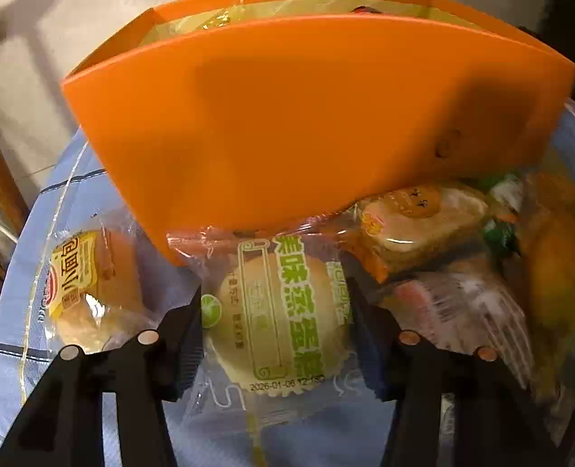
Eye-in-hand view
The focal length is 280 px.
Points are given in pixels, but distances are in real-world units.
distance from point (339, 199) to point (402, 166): 0.03 m
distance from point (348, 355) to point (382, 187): 0.08 m
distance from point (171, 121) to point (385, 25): 0.07 m
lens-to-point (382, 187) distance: 0.13 m
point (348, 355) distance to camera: 0.10 m
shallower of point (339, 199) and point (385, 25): point (385, 25)
